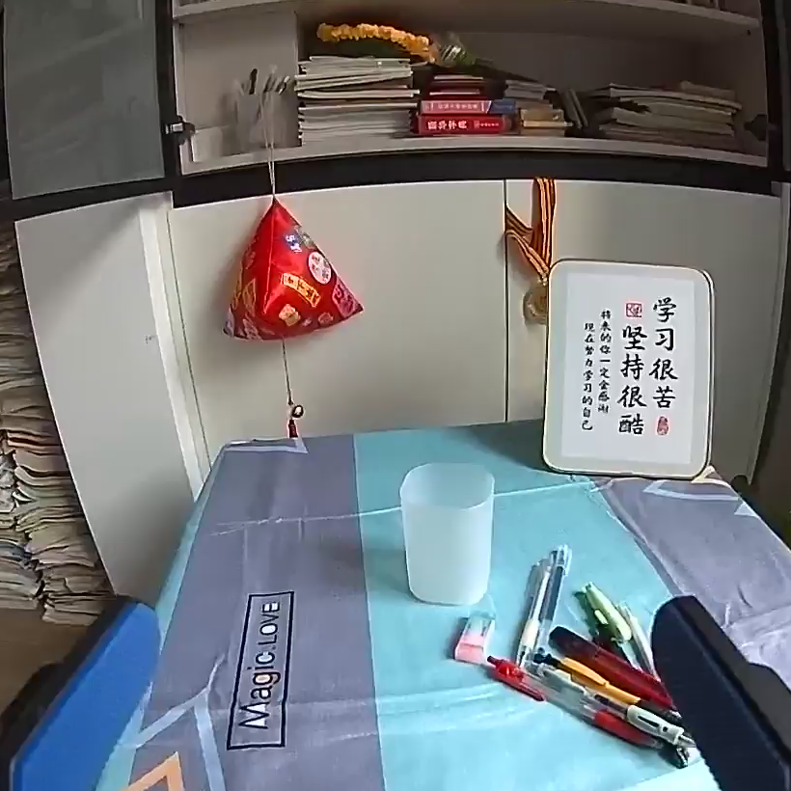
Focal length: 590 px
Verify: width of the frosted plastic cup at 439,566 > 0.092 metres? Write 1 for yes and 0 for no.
0

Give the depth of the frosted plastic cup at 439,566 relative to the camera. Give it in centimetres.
approx. 45.1 centimetres

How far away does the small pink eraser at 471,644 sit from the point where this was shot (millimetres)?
approx. 410 millimetres

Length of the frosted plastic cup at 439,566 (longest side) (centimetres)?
approx. 11.4 centimetres

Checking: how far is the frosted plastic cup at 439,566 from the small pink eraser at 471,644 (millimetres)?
approx. 68 millimetres

